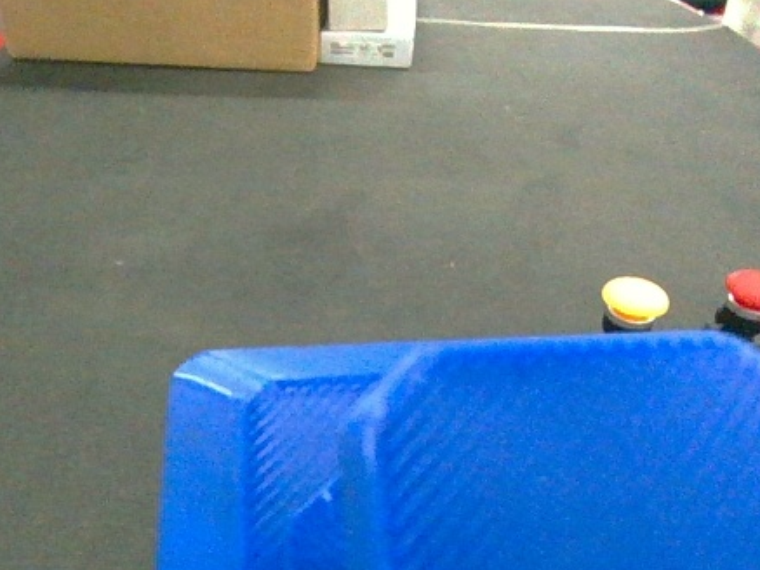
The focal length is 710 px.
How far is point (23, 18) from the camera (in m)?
0.992
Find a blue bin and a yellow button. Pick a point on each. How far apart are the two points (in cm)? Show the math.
Blue bin: pixel (531, 555), depth: about 6.2 cm
Yellow button: pixel (635, 299), depth: about 42.5 cm
Offset in the image plane: about 16.9 cm
Depth offset = 42.5 - 6.2 = 36.3 cm
Distance = sqrt(offset in the image plane^2 + depth offset^2) = sqrt(16.9^2 + 36.3^2) = 40.0 cm
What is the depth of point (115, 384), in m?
0.476
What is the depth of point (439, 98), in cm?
97.3
